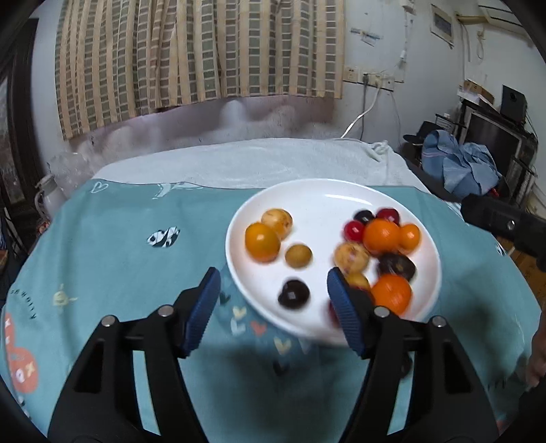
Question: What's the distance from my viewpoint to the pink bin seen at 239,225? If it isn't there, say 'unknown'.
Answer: unknown

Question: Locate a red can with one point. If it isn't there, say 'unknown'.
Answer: unknown

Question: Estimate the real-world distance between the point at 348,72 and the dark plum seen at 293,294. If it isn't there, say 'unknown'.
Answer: 1096 millimetres

